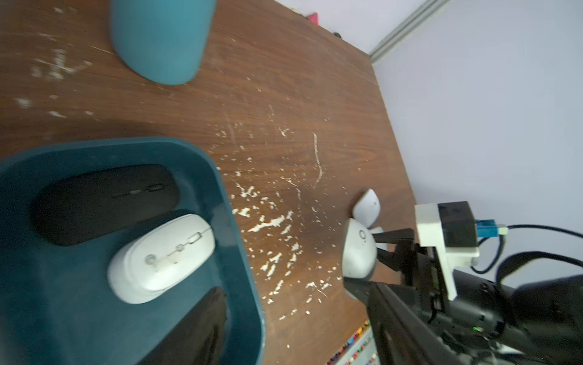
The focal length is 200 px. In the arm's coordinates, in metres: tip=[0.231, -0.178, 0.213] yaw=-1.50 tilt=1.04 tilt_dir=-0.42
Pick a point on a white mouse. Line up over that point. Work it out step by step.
White mouse: at (161, 257)
Spot straight below the gripper: (188, 282)
Offset right in the image ≈ -0.036 m
Offset up in the image ≈ 0.023 m
Image right, in the arm's axes = (cos(yaw), sin(yaw)) = (cos(-1.50), sin(-1.50)) = (0.071, -0.997)
Image up, in the arm's axes = (-sin(yaw), cos(yaw)) = (0.997, 0.071)
Move = offset right * image right + offset up * image up = -0.036 * (0.071, -0.997) + 0.023 * (0.997, 0.071) = (0.020, 0.038) m
New position = tip + move = (0.231, -0.178) + (0.020, 0.038) = (0.251, -0.140) m
Distance to move = sqrt(0.020^2 + 0.038^2) = 0.043 m
Lined up already (within 0.02 m)? 0.043 >= 0.02, so no
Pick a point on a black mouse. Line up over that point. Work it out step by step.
Black mouse: at (104, 202)
Spot straight below the gripper: (188, 282)
Offset right in the image ≈ -0.091 m
Offset up in the image ≈ 0.066 m
Image right, in the arm's axes = (cos(yaw), sin(yaw)) = (cos(-1.50), sin(-1.50)) = (0.071, -0.997)
Image up, in the arm's axes = (-sin(yaw), cos(yaw)) = (0.997, 0.071)
Move = offset right * image right + offset up * image up = -0.091 * (0.071, -0.997) + 0.066 * (0.997, 0.071) = (0.059, 0.095) m
New position = tip + move = (0.231, -0.178) + (0.059, 0.095) = (0.290, -0.083) m
Distance to move = sqrt(0.059^2 + 0.095^2) = 0.112 m
Lined up already (within 0.02 m)? 0.112 >= 0.02, so no
